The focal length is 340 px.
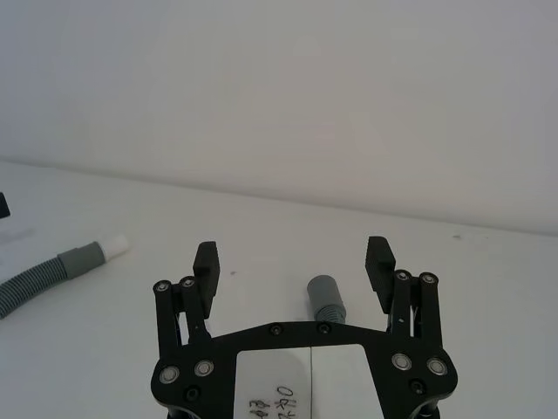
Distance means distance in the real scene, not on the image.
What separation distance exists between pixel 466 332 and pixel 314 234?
17.4cm

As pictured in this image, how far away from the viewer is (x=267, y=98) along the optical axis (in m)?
0.394

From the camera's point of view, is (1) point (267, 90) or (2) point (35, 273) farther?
(1) point (267, 90)

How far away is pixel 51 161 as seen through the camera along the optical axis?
1.717ft

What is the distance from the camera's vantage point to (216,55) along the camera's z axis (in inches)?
15.03

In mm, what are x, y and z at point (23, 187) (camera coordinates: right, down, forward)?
(-353, -30, 465)

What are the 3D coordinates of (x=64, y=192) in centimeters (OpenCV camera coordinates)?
(-28.9, -2.3, 45.4)

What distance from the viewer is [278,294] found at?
0.311m

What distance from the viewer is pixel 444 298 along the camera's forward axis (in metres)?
0.311

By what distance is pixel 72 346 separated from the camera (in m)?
0.262

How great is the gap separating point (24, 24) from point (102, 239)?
0.287 m

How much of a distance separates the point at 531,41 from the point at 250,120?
11.43 inches

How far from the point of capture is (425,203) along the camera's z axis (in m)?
0.427

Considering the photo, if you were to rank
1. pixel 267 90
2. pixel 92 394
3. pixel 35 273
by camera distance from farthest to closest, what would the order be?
pixel 267 90 → pixel 35 273 → pixel 92 394

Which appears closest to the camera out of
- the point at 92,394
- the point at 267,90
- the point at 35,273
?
the point at 92,394

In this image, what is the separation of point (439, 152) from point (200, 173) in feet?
0.998

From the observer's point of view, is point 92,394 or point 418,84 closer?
point 92,394

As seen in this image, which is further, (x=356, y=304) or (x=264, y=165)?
(x=264, y=165)

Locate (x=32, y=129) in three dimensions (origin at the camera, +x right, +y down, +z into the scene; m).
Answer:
(-0.366, -0.118, 0.500)

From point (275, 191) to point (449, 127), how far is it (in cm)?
21.8

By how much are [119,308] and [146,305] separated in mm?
23

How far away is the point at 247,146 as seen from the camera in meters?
0.435

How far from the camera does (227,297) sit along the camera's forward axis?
1.008 ft
